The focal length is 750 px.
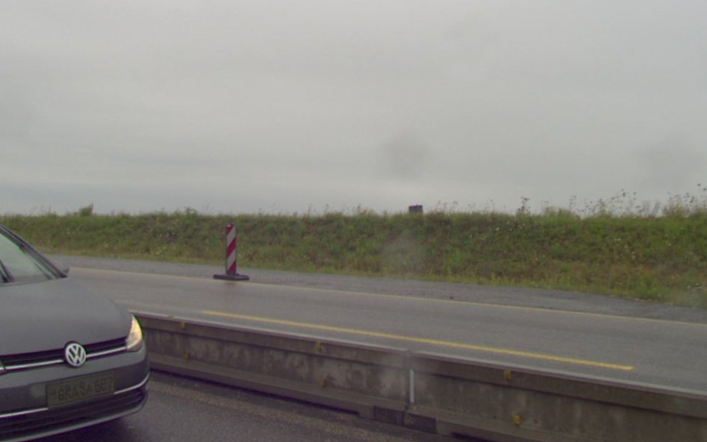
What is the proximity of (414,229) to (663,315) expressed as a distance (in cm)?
1313

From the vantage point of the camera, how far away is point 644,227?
824 inches

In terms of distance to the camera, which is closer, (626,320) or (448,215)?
(626,320)

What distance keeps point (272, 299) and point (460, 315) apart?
3.32 m

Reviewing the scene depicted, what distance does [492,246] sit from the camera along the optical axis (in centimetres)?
2220

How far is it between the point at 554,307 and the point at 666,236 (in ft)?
29.8

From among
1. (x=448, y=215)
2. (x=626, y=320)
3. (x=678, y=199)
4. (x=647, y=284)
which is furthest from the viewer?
(x=448, y=215)

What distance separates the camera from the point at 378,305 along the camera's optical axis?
12.2 meters

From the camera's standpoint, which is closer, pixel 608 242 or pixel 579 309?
pixel 579 309

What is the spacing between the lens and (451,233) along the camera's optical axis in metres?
23.5

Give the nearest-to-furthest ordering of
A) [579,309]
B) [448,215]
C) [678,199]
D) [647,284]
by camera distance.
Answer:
1. [579,309]
2. [647,284]
3. [678,199]
4. [448,215]

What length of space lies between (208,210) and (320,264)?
1206 cm

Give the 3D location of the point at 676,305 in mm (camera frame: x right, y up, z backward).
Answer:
(5402, -1376, -13577)

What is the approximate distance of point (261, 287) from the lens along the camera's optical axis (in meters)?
15.1

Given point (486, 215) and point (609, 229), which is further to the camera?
point (486, 215)

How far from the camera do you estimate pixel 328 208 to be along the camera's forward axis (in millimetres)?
30502

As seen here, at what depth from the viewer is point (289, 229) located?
89.7ft

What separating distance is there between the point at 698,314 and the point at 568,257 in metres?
8.61

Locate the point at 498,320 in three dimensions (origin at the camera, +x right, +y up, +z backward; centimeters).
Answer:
(198, -132, -1083)

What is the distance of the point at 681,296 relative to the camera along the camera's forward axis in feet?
47.4

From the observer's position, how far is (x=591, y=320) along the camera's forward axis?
10976 mm

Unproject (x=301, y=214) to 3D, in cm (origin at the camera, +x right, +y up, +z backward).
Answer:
(-222, 28, -3144)

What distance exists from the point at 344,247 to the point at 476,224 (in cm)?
424
